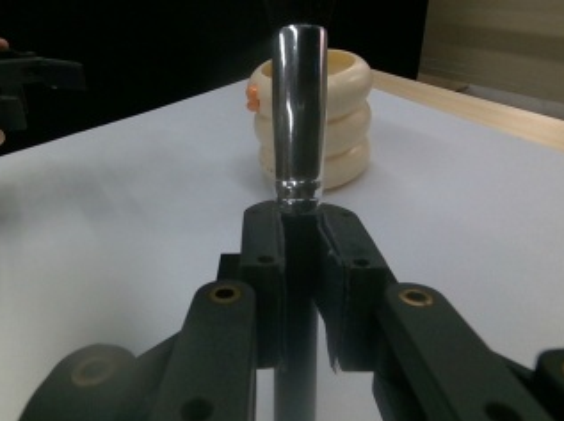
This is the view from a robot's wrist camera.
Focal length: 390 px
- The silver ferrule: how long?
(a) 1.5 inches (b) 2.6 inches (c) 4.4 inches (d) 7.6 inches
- (a)
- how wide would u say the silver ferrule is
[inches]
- 0.4 inches
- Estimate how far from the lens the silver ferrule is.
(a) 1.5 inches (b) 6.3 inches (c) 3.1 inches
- (c)
